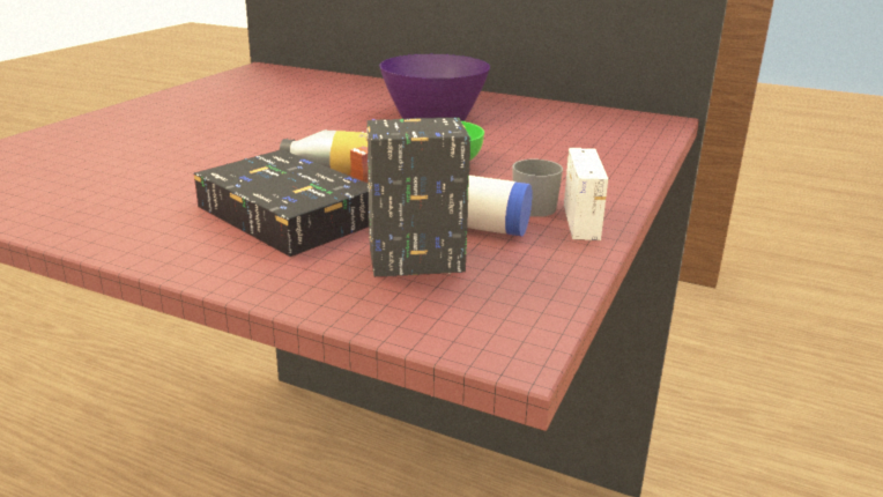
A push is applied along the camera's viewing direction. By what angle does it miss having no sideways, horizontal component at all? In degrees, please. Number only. 64
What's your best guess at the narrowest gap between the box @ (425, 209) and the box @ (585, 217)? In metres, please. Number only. 0.122
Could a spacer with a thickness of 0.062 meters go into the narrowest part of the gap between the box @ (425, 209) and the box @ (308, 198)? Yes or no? No.
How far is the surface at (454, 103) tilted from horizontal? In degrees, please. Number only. 66
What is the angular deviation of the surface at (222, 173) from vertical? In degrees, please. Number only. 90
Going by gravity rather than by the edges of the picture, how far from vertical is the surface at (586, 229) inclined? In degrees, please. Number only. 0
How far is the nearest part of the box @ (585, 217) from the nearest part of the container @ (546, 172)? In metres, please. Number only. 0.006
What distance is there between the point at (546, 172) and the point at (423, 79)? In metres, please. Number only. 0.291
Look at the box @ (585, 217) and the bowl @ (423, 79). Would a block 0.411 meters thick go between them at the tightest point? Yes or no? No.
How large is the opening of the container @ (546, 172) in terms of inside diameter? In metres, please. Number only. 0.052
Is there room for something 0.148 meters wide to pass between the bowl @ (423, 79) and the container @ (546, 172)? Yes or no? Yes.
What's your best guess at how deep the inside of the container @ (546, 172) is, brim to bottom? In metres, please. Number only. 0.045
